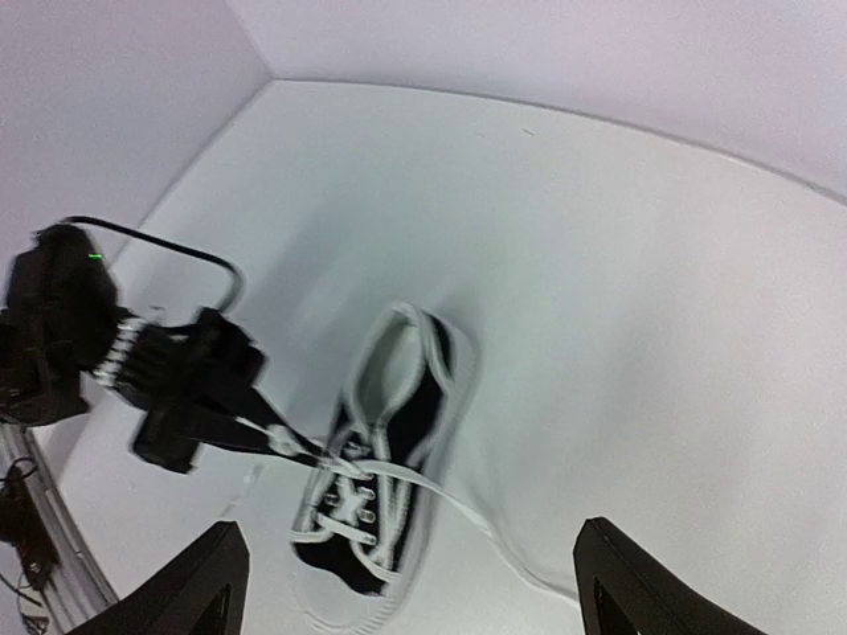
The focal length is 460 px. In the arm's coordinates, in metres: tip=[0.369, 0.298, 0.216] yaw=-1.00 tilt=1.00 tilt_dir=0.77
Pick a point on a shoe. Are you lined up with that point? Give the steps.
Shoe: pixel (360, 532)
Spot straight below the gripper: (514, 546)
Gap right in the picture ≈ -0.090 m
Gap up in the picture ≈ 0.013 m
Picture right, in the arm's axes = (cos(yaw), sin(yaw)) = (cos(-1.00), sin(-1.00)) = (0.540, -0.841)
Picture up, in the arm's axes = (-sin(yaw), cos(yaw)) = (0.841, 0.540)
Move = gap right · picture right + gap up · picture up = -0.090 · (0.540, -0.841) + 0.013 · (0.841, 0.540) = (-0.038, 0.083) m
New position = tip + move = (0.369, 0.298) + (-0.038, 0.083) = (0.331, 0.381) m
Distance to move = √((-0.038)² + 0.083²) = 0.091 m
Lined up (within 0.02 m)? 0.091 ≥ 0.02, so no
